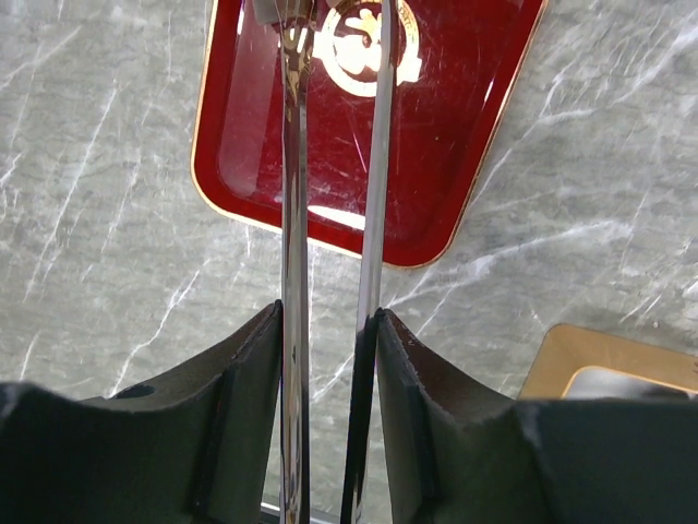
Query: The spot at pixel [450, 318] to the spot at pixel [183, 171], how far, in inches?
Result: Around 8.2 inches.
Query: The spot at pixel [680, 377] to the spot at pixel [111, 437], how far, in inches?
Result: Around 12.0 inches.
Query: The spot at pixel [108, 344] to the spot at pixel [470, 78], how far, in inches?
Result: Around 13.2 inches.
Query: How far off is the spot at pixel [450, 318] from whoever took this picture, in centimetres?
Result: Around 29.7 centimetres.
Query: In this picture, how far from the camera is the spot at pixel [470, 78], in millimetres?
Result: Around 240 millimetres.
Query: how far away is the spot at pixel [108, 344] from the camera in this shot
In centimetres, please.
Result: Around 35.0 centimetres.
